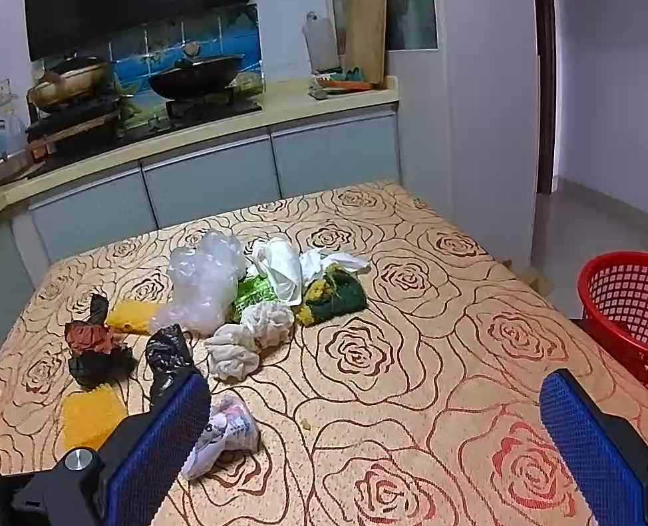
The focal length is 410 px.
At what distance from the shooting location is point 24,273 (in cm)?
95.3

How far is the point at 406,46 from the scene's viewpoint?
1.005m

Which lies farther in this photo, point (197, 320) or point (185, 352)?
point (197, 320)

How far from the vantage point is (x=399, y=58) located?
1033 millimetres

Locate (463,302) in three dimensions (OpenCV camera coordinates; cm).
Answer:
(13.6, 3.9, 38.6)

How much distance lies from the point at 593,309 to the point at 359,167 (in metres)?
0.919

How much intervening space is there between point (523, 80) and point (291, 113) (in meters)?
0.631

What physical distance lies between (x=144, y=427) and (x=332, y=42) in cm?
159.0

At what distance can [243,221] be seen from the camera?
0.647 meters

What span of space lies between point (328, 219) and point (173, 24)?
1.217m

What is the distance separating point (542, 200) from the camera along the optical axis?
2.132m

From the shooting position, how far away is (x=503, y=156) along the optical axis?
3.284ft

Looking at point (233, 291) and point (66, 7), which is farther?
point (66, 7)

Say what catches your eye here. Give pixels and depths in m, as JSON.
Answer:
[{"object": "table", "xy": [406, 517], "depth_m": 0.208}]

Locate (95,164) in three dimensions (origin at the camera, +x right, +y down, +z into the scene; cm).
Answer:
(-61.0, -25.4, 94.2)

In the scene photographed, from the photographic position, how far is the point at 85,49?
1.201m

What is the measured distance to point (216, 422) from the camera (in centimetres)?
25.6

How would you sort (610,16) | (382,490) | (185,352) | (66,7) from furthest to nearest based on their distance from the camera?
(610,16) → (66,7) → (185,352) → (382,490)
